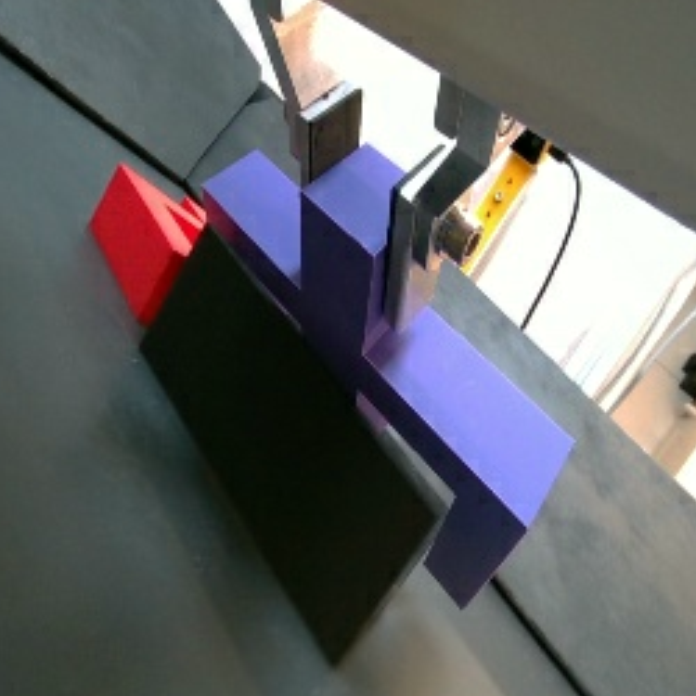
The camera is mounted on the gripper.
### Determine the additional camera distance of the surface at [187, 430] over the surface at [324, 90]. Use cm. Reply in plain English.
The surface at [187, 430] sits 3.2 cm further back.

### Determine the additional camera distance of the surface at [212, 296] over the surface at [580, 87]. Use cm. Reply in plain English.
The surface at [212, 296] sits 10.4 cm further back.

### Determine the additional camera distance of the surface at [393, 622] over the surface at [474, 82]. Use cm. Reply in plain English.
The surface at [393, 622] sits 10.6 cm further back.

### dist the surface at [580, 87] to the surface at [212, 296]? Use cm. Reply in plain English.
Estimated: 13.4 cm.

